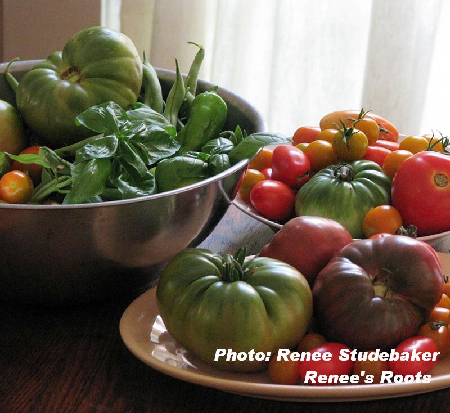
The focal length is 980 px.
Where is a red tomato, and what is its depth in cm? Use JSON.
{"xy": [326, 364], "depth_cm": 62.2}
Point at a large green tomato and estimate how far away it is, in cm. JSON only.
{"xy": [233, 305], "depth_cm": 62.2}
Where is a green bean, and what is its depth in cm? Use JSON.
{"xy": [193, 77], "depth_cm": 88.1}
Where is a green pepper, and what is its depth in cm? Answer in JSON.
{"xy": [203, 121], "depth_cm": 80.3}
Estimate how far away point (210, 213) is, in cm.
72.0
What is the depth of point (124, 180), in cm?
71.3
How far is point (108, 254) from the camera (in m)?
0.67
